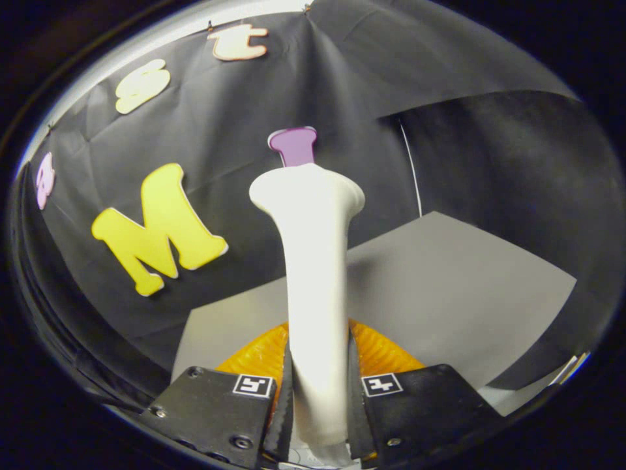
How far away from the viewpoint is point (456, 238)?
300 millimetres

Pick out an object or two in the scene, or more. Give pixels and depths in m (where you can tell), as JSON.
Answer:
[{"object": "thin white cord", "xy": [413, 170]}, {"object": "white garment steamer", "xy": [314, 286], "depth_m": 0.124}, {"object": "orange garment", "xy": [381, 352], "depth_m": 0.090}, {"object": "grey table", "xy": [460, 294], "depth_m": 0.198}, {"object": "black cloth wall", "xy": [238, 150], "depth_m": 0.481}]

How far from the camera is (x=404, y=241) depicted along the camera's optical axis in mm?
355

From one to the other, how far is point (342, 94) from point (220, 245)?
0.584 m

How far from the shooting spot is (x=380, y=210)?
0.620m

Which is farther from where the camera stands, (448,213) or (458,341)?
(448,213)

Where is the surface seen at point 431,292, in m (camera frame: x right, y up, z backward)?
(0.147, -0.083, -0.223)

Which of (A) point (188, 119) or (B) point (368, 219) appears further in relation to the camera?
(B) point (368, 219)

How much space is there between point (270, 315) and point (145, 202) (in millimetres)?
455

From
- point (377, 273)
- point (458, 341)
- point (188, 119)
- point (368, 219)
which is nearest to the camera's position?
point (458, 341)

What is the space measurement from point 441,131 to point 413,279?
0.421 m

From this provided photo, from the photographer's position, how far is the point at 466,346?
13.2 cm

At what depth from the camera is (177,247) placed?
0.481m

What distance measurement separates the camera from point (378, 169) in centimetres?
55.8

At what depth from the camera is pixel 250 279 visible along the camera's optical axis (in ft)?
1.955

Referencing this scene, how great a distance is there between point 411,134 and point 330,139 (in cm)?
23.1

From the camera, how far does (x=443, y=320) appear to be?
6.93 inches

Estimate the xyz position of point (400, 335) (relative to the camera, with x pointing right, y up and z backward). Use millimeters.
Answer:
(91, -121, -184)
